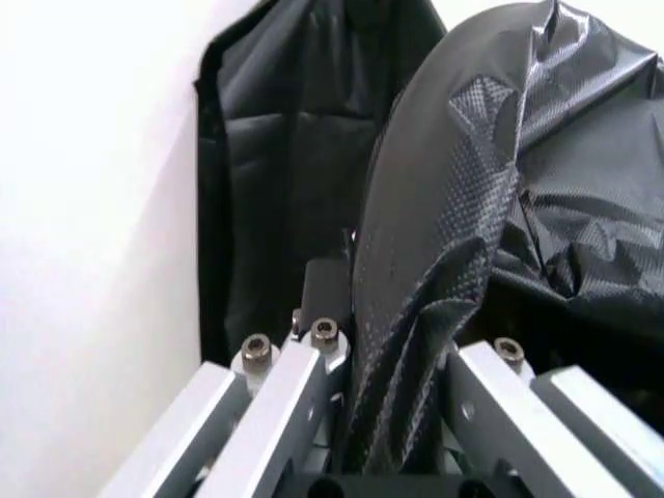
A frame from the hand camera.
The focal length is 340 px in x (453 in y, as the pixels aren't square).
**Is the spot at pixel x=368, y=441 further back in the scene than the spot at pixel x=314, y=269?**
No

**So how far away from us is the spot at pixel x=398, y=404 in this picture, in cm? Roughly is fine.**
9cm

**What is the distance between the camera and the bag seen at x=436, y=311, in cm? Roughly is fine.**
9cm

**How much distance separates the camera from the spot at pixel x=145, y=259, in cm? Roughly is fine.**
30cm

**The spot at pixel x=275, y=197 is how far from the camera, in cm? Roughly is fine.**
28cm

**Is the spot at pixel x=313, y=199 or the spot at pixel x=154, y=449 the nearer one?**
The spot at pixel x=154, y=449

**How long would a straight line from the bag seen at x=436, y=311 to the spot at pixel x=313, y=199 be, in cm? Roughly is fine.**
23cm

